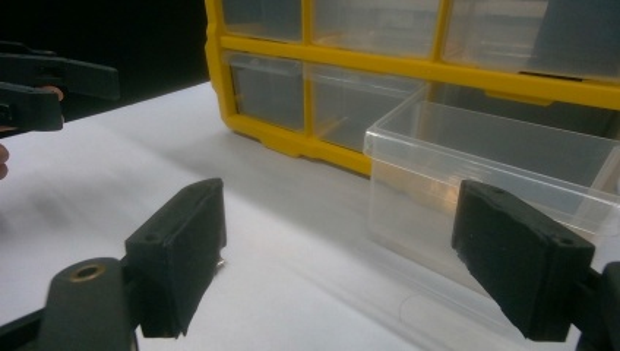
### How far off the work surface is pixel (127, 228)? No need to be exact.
0 cm

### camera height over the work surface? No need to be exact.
18 cm

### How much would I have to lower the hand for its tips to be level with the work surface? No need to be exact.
11 cm

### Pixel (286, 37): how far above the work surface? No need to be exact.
12 cm

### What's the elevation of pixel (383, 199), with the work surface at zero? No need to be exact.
6 cm

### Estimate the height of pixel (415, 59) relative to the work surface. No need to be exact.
12 cm

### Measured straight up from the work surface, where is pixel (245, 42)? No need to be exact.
11 cm

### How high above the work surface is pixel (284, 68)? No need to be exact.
10 cm

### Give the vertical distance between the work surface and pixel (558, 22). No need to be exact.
15 cm

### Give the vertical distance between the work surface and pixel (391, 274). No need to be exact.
0 cm

